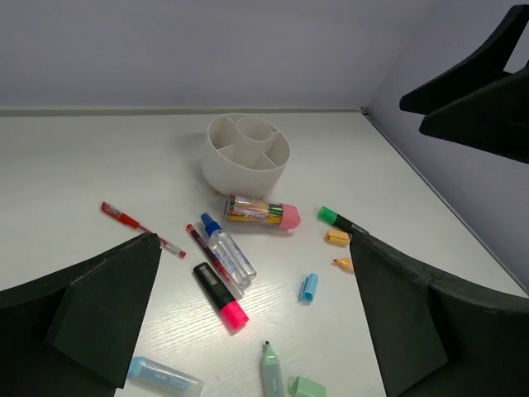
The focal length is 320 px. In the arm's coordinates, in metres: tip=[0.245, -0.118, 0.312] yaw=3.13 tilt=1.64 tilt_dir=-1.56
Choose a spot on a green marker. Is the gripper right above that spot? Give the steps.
Green marker: pixel (270, 371)
Spot straight below the gripper: (177, 395)
Gap right in the image ≈ 0.108 m
Gap up in the image ≈ 0.032 m
Image right, in the arm's axes = (cos(yaw), sin(yaw)) = (cos(3.13), sin(3.13)) = (-1.000, 0.012)
Image up, in the arm's axes = (-sin(yaw), cos(yaw)) = (-0.012, -1.000)
Move = gap right × image right + gap up × image up = 0.108 × (-1.000, 0.012) + 0.032 × (-0.012, -1.000) = (-0.108, -0.031) m
New position = tip + move = (0.245, -0.118) + (-0.108, -0.031) = (0.137, -0.149) m
Distance to move = √((-0.108)² + (-0.031)²) = 0.112 m
Lined up (within 0.02 m)? 0.112 ≥ 0.02, so no
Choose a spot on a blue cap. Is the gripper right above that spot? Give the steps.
Blue cap: pixel (212, 227)
Spot straight below the gripper: (177, 395)
Gap right in the image ≈ 0.007 m
Gap up in the image ≈ 0.225 m
Image right, in the arm's axes = (cos(yaw), sin(yaw)) = (cos(3.13), sin(3.13)) = (-1.000, 0.012)
Image up, in the arm's axes = (-sin(yaw), cos(yaw)) = (-0.012, -1.000)
Move = gap right × image right + gap up × image up = 0.007 × (-1.000, 0.012) + 0.225 × (-0.012, -1.000) = (-0.010, -0.225) m
New position = tip + move = (0.245, -0.118) + (-0.010, -0.225) = (0.235, -0.343) m
Distance to move = √((-0.010)² + (-0.225)²) = 0.225 m
Lined up (within 0.02 m)? 0.225 ≥ 0.02, so no
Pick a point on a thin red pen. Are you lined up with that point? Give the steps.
Thin red pen: pixel (107, 208)
Spot straight below the gripper: (177, 395)
Gap right in the image ≈ -0.147 m
Gap up in the image ≈ 0.230 m
Image right, in the arm's axes = (cos(yaw), sin(yaw)) = (cos(3.13), sin(3.13)) = (-1.000, 0.012)
Image up, in the arm's axes = (-sin(yaw), cos(yaw)) = (-0.012, -1.000)
Move = gap right × image right + gap up × image up = -0.147 × (-1.000, 0.012) + 0.230 × (-0.012, -1.000) = (0.144, -0.232) m
New position = tip + move = (0.245, -0.118) + (0.144, -0.232) = (0.389, -0.350) m
Distance to move = √(0.144² + (-0.232)²) = 0.273 m
Lined up (within 0.02 m)? 0.273 ≥ 0.02, so no
